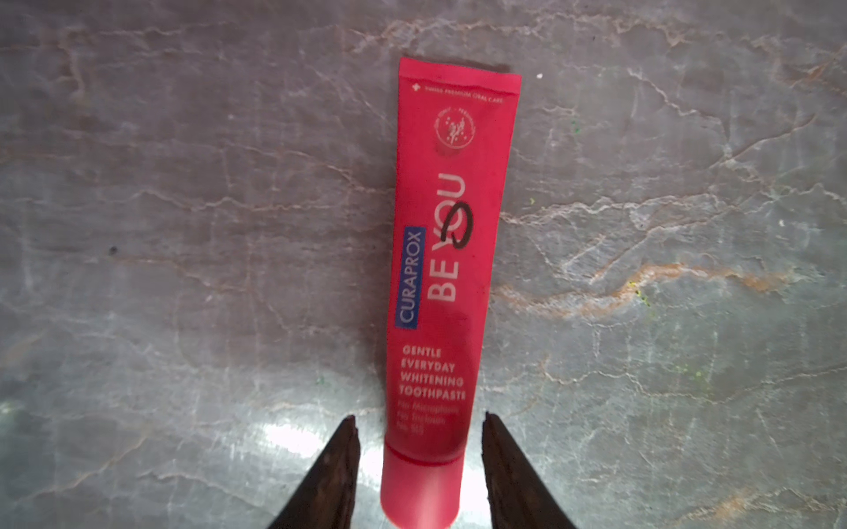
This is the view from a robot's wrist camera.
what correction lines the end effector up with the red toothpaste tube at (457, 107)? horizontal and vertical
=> Right 1.3 centimeters, up 8.6 centimeters
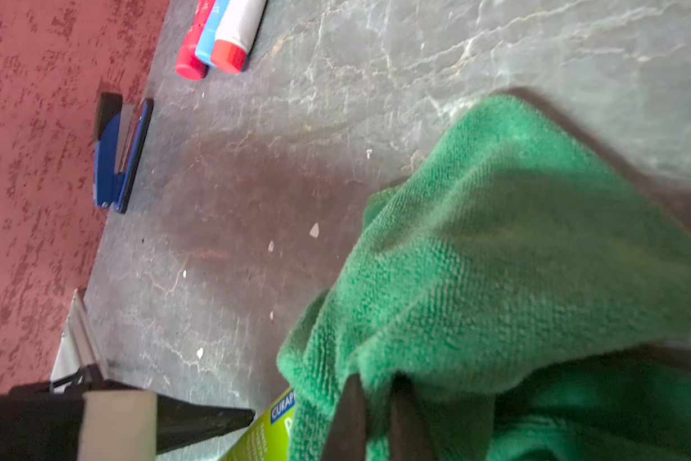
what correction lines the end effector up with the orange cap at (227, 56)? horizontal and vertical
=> Left 13.9 centimeters, up 3.2 centimeters
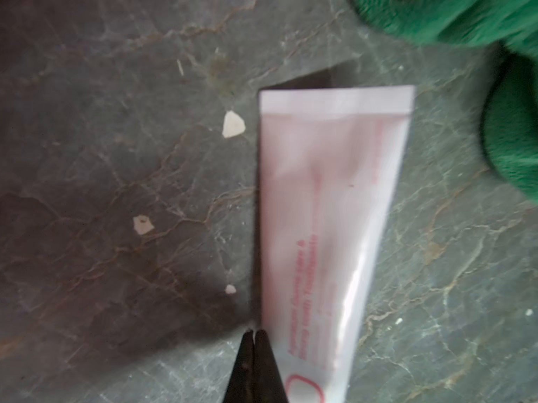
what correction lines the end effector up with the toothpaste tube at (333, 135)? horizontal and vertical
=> Right 2.7 centimeters, up 7.2 centimeters
